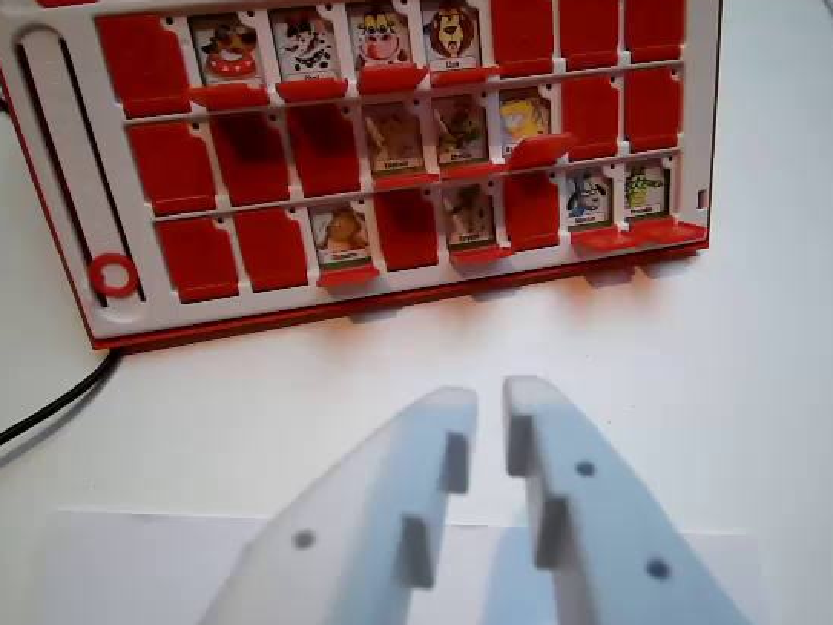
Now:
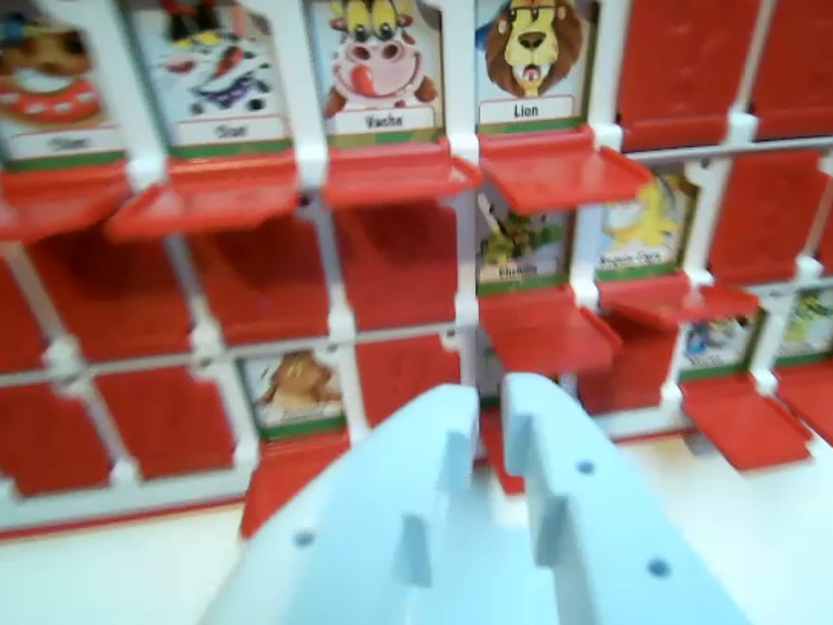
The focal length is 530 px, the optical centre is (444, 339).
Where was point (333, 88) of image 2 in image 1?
[359, 55]
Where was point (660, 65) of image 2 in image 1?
[510, 34]
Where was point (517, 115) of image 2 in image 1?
[448, 66]
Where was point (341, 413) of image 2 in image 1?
[367, 254]
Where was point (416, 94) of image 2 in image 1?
[398, 57]
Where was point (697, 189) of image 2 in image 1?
[549, 102]
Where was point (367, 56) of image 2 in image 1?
[374, 40]
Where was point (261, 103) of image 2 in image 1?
[326, 64]
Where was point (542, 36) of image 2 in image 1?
[455, 27]
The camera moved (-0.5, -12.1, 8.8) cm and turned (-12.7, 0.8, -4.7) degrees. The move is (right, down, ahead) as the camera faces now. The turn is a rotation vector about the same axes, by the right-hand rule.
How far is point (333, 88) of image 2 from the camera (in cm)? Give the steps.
In image 1: (359, 55)
Lens distortion: small
Corrected for the turn = (359, 55) rotated by (12.7, -0.8, 4.7) degrees = (369, -129)
Parallax in y = -129 - 88 = -217 px
Pixels from centre = -129 - 339 = -468 px
Depth = (focal length * move down - pixels from centre * move ahead) / parallax = (530 * (-12.1) - (-468) * 8.8) / (-217) = (-6413 - (-4118.4)) / (-217) = -2294.6 / (-217) = 10.6 cm
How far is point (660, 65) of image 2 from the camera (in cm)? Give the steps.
In image 1: (510, 34)
Lens distortion: small
Corrected for the turn = (510, 34) rotated by (12.7, -0.8, 4.7) degrees = (548, -140)
Parallax in y = -140 - 65 = -205 px
Pixels from centre = -140 - 339 = -479 px
Depth = (focal length * move down - pixels from centre * move ahead) / parallax = (530 * (-12.1) - (-479) * 8.8) / (-205) = (-6413 - (-4215.2)) / (-205) = -2197.8 / (-205) = 10.7 cm
